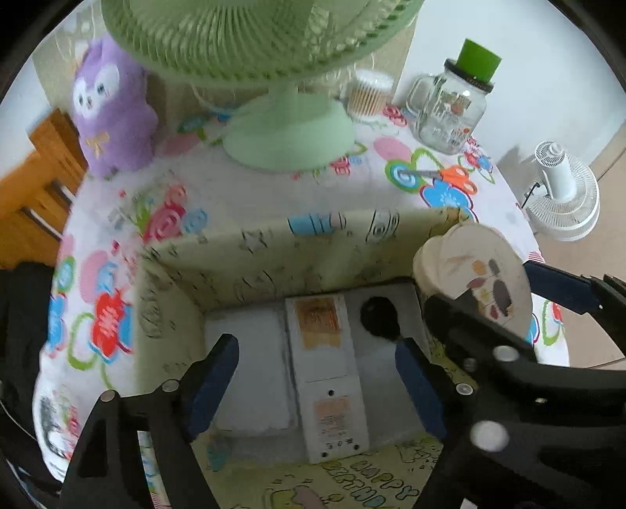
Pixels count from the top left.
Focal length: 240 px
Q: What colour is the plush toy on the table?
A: Purple
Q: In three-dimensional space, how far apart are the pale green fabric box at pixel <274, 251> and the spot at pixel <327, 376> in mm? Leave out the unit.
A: 91
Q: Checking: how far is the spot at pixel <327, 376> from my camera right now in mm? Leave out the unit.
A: 150
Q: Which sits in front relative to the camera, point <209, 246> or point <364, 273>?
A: point <209, 246>
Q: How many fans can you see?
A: There are two fans.
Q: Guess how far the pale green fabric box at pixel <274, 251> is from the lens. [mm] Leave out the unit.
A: 116
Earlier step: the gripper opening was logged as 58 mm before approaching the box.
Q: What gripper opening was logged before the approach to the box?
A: 58 mm
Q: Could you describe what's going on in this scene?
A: A dark gripper reaches over an open, pale fabric-lined box on a table with a colourful floral cloth, and one side of the gripper is by a round, pale item with a printed design. Inside the box are some flat white items and a small black object. Around it are a green fan, a plush toy, a glass jar mug and a pair of scissors, with another fan off to the right.
